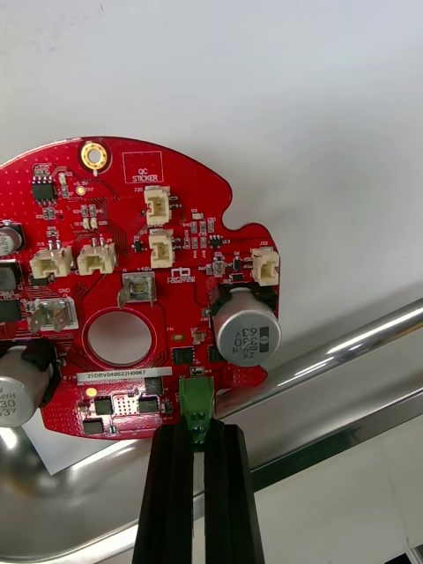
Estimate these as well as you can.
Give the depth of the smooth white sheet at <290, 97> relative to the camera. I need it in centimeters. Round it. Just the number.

12

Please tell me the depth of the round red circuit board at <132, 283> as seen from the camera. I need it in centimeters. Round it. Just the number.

10

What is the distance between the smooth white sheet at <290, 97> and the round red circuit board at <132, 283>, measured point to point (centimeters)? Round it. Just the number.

8

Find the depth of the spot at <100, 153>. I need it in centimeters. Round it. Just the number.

9

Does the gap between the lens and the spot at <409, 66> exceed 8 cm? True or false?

True

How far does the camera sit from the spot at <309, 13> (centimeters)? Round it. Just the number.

11

